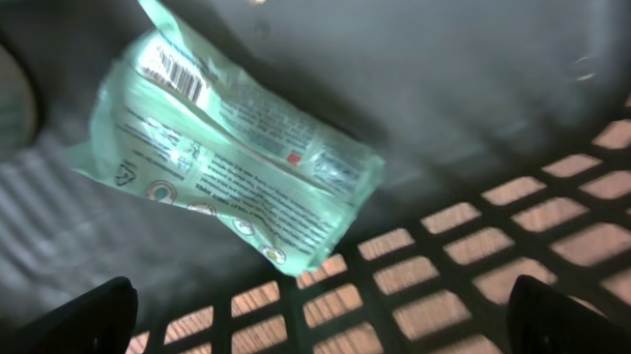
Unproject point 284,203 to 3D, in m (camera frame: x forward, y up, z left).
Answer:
(0.153, -0.012, 0.014)

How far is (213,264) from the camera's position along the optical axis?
18.6 cm

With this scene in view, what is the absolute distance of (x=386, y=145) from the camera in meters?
0.180

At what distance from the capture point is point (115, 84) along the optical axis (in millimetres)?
143

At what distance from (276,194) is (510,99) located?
0.136 meters

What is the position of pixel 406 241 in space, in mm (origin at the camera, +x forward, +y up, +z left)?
(191, -37, -51)

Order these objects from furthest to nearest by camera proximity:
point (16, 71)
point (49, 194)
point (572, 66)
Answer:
point (572, 66) → point (49, 194) → point (16, 71)

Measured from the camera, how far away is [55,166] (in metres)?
0.156

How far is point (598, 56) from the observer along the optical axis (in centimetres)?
18.0

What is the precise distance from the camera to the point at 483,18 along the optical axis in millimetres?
166

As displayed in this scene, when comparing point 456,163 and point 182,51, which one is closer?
point 182,51

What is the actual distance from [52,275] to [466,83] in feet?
0.790

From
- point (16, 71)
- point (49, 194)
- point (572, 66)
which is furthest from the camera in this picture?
point (572, 66)

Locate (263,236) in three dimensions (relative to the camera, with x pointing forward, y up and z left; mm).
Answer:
(153, -27, 24)

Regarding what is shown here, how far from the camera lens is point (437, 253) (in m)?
0.182

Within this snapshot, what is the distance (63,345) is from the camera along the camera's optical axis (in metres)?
0.067

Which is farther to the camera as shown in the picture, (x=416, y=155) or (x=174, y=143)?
(x=416, y=155)

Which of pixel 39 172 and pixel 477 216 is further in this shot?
pixel 477 216

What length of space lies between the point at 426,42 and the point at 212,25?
0.101 meters

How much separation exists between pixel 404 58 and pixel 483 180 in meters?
0.085

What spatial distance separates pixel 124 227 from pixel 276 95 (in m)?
0.104

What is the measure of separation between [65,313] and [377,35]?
15.6cm

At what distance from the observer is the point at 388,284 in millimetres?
176
